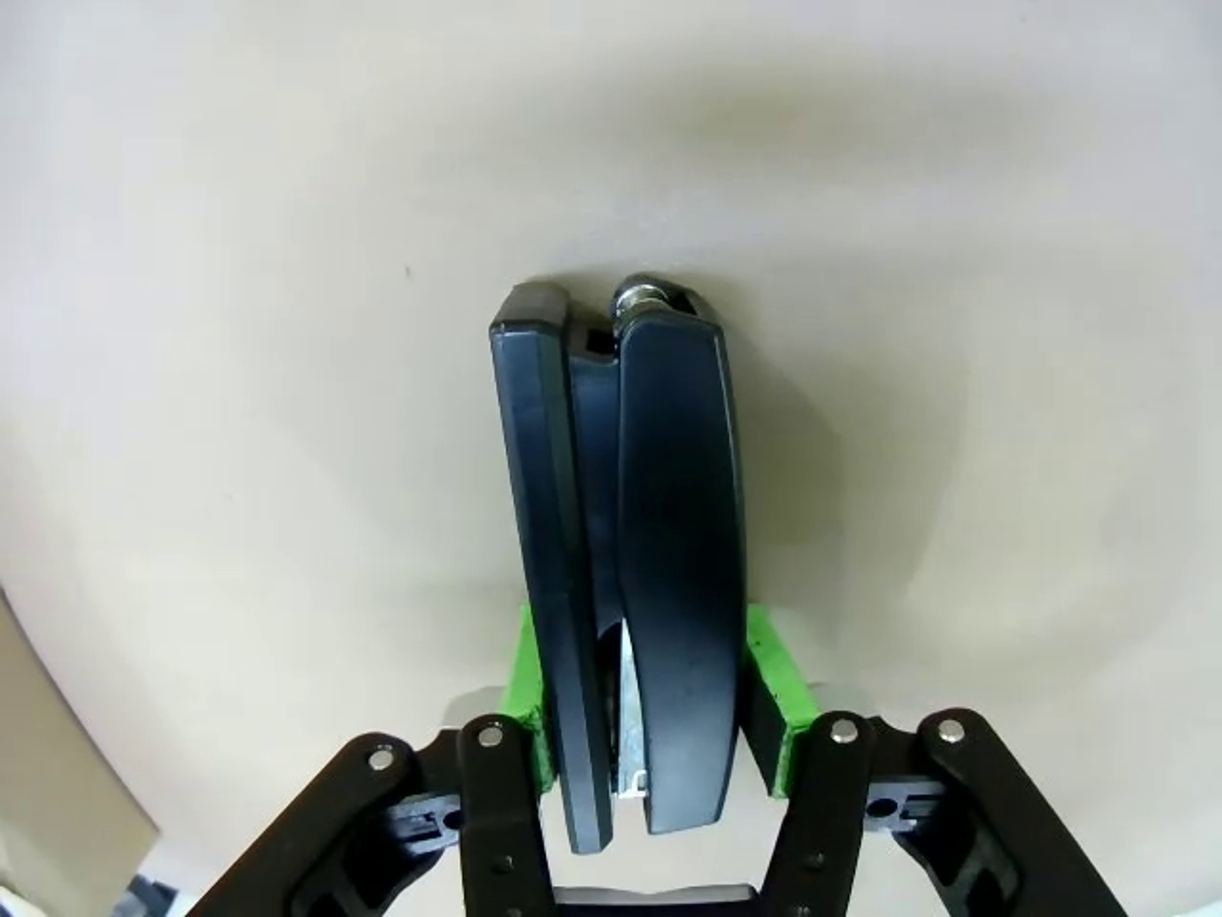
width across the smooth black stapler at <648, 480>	3.5 cm
